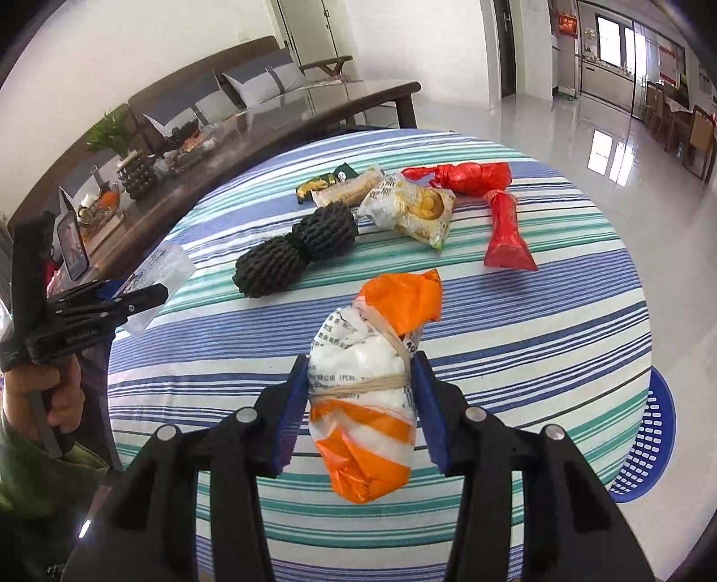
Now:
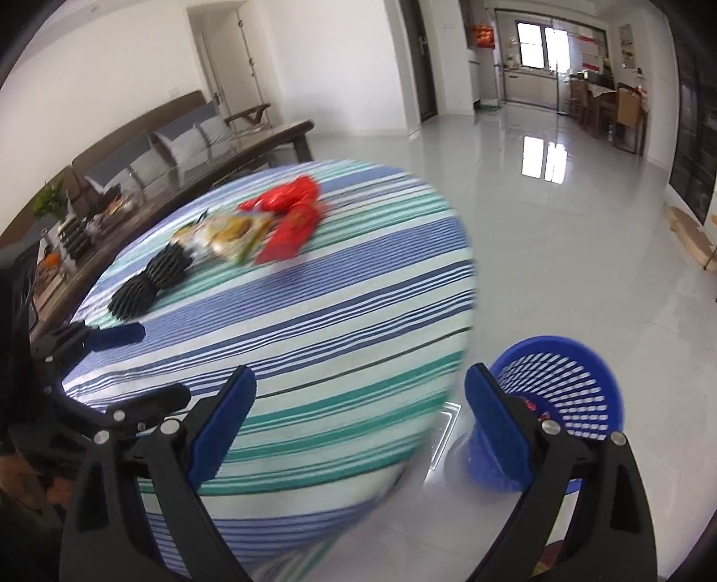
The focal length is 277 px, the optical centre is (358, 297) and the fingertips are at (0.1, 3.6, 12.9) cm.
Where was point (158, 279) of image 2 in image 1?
[319, 249]
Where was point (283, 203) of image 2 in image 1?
[474, 185]
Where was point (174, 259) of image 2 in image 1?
[346, 227]
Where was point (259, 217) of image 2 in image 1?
[445, 195]
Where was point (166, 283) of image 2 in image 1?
[325, 255]
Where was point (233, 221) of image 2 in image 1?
[421, 194]
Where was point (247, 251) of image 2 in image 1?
[444, 235]
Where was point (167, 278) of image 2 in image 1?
[333, 249]
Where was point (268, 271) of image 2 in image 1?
[481, 268]
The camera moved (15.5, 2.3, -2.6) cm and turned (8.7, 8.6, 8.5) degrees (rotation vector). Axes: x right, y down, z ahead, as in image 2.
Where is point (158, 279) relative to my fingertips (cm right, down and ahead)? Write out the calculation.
Same point in image 1: (319, 249)
Lens distortion: too large to triangulate
Depth ≈ 25.4 cm
Right of the camera ≈ -22.7 cm
Down from the camera ≈ -2.1 cm
From the fingertips = (right, down, depth) - fingertips = (-22.7, -2.1, 25.4) - (0.1, 3.6, 12.9) = (-22.8, -5.7, 12.5) cm
Between the fingers? no
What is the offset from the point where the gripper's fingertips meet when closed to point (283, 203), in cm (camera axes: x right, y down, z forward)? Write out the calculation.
Same point in image 1: (474, 185)
Lens distortion: too large to triangulate
Depth ≈ 31.2 cm
Right of the camera ≈ -9.0 cm
Down from the camera ≈ -11.4 cm
From the fingertips = (right, down, depth) - fingertips = (-9.0, -11.4, 31.2) - (0.1, 3.6, 12.9) = (-9.1, -15.0, 18.3) cm
Between the fingers? no
